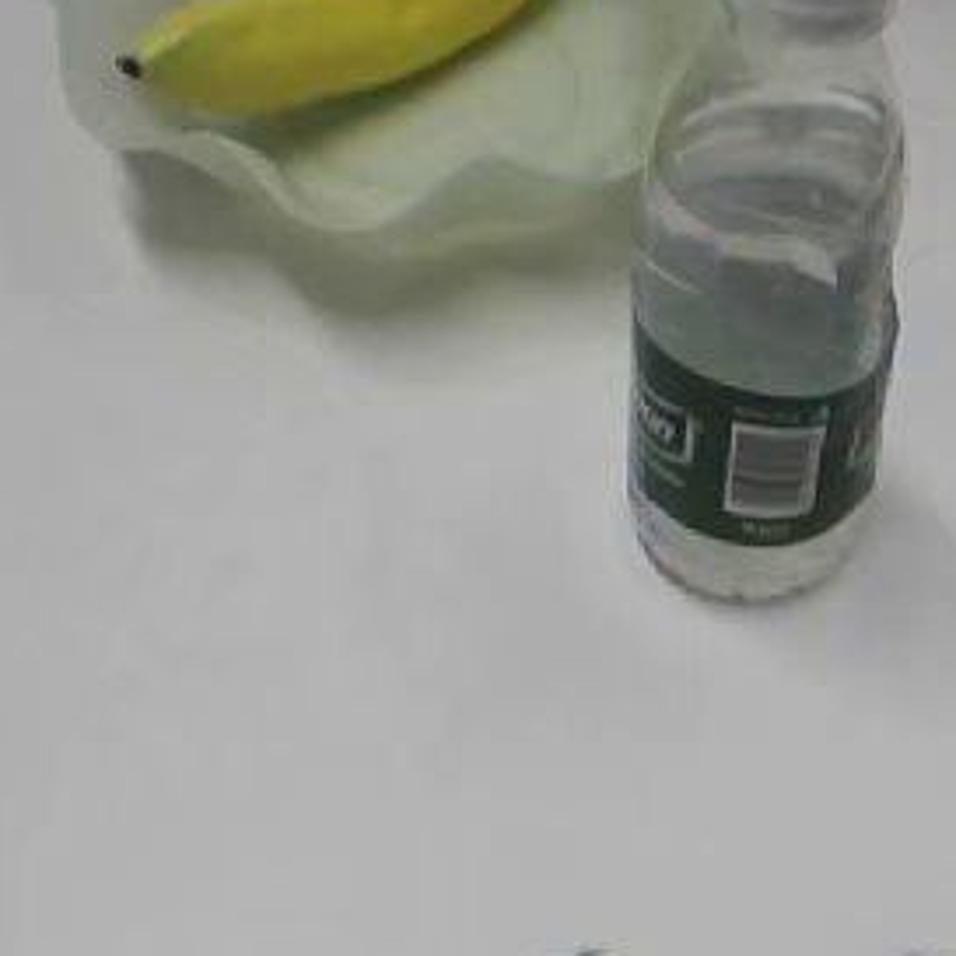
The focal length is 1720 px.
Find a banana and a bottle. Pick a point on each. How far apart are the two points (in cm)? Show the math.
Banana: pixel (358, 22), depth: about 49.5 cm
Bottle: pixel (772, 180), depth: about 32.9 cm
Difference in the image plane: about 14.3 cm
Depth difference = 49.5 - 32.9 = 16.6 cm
Distance = sqrt(difference in the image plane^2 + depth difference^2) = sqrt(14.3^2 + 16.6^2) = 21.9 cm
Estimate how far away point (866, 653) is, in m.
0.416
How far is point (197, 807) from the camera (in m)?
0.383
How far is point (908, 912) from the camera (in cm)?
37.6
